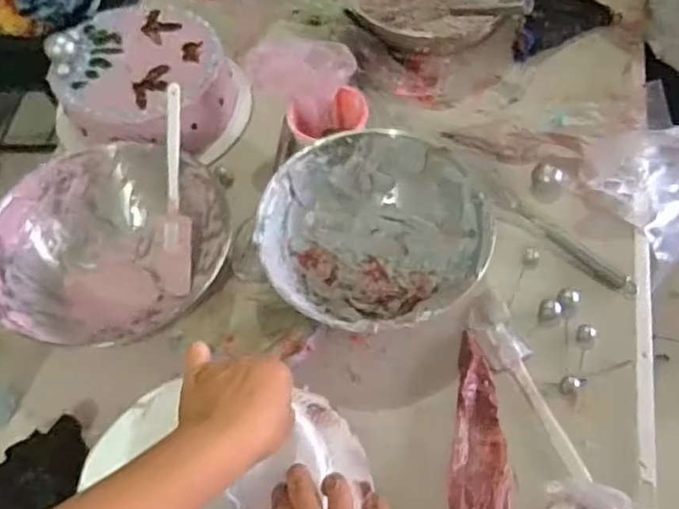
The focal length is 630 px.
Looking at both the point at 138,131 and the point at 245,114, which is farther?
the point at 245,114

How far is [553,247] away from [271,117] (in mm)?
407

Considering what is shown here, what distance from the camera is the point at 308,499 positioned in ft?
1.507

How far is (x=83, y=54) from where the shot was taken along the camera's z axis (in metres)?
0.793

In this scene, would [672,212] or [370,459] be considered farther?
[672,212]

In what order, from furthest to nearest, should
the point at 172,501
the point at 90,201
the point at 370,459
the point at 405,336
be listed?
the point at 90,201 → the point at 405,336 → the point at 370,459 → the point at 172,501

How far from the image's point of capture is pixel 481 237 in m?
0.648

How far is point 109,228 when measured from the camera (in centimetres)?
74.9

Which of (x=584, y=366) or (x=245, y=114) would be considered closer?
(x=584, y=366)

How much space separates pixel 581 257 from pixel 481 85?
296mm

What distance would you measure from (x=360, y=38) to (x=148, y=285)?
41.4 cm

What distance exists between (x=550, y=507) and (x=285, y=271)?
344 millimetres

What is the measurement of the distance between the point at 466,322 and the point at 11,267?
1.560 ft

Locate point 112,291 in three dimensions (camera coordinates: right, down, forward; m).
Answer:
(-0.245, 0.040, 0.720)

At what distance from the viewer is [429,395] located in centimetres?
63.5

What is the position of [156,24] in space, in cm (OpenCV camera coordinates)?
(-22.7, -29.1, 83.1)

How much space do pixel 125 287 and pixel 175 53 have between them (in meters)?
0.299

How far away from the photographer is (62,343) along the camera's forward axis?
0.669 meters

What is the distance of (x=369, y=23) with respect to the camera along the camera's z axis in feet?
2.718

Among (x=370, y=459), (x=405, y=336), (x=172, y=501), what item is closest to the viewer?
(x=172, y=501)

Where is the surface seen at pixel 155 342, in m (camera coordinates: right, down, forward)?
(-0.189, 0.092, 0.682)

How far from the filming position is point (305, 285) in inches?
26.81

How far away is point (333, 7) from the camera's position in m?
0.879
